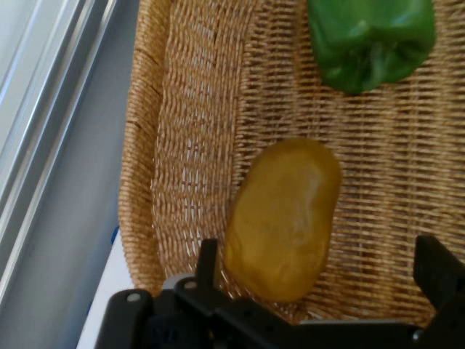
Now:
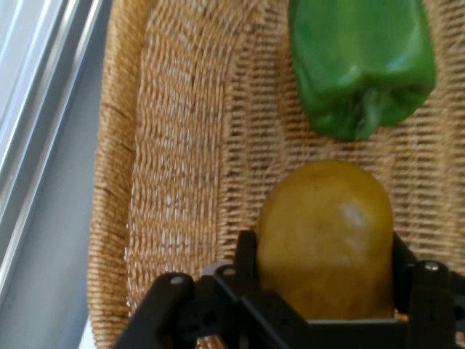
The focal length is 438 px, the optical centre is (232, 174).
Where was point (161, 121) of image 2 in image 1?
[185, 71]
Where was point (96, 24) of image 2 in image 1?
out of view
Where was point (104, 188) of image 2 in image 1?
[135, 123]
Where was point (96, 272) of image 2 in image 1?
[127, 194]
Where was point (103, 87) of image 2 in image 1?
[137, 34]
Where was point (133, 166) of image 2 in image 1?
[160, 107]
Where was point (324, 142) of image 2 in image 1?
[334, 96]
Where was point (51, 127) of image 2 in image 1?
[79, 83]
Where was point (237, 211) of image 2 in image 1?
[251, 155]
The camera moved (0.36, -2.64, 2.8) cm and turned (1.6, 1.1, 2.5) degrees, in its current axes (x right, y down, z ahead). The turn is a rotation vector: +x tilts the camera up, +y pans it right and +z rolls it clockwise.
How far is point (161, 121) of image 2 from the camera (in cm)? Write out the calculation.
In image 1: (185, 71)
Lens distortion: small
Without the rotation = (185, 71) rotated by (-1.6, -1.1, -2.5) degrees = (173, 86)
Shift in y = 86 − 121 = -35 px
Pixels from centre = 86 − 174 = -88 px
Depth = (focal length × move down − pixels from centre × move ahead) ÷ shift = (438 × (-2.64) − (-88) × 2.8) ÷ (-35) = (-1156.32 − (-246.4)) ÷ (-35) = -909.92 ÷ (-35) = 26.0 cm
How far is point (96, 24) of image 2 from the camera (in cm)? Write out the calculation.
In image 1: out of view, so can't triangulate
Estimated depth ≈ 39.5 cm
